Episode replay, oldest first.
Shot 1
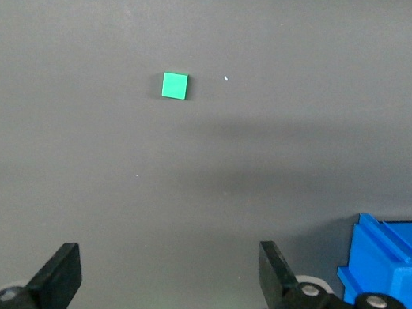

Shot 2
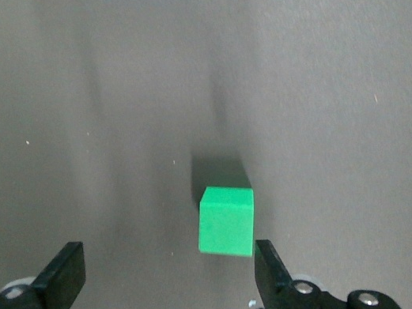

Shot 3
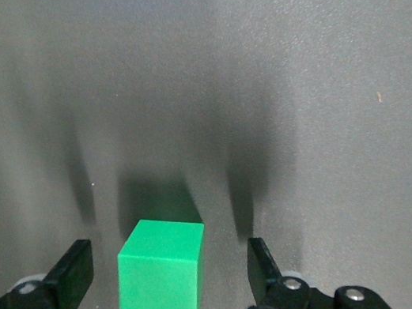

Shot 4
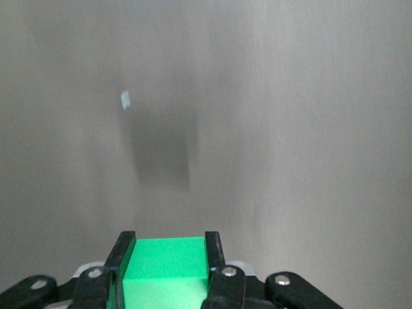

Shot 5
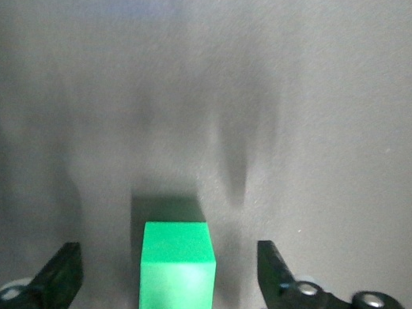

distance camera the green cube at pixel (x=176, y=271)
About 13.8 cm.
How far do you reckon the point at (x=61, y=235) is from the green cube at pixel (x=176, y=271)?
About 7.7 cm.
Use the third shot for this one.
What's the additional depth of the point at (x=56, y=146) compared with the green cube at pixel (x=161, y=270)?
About 2.2 cm.
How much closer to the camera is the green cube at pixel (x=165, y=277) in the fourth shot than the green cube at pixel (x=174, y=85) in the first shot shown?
34.5 cm.
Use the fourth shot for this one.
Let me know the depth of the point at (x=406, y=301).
About 23.1 cm.
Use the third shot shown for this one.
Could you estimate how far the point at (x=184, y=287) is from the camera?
About 13.4 cm.
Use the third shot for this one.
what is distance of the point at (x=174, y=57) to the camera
About 14.2 cm.
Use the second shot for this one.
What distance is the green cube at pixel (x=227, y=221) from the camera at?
About 20.3 cm.
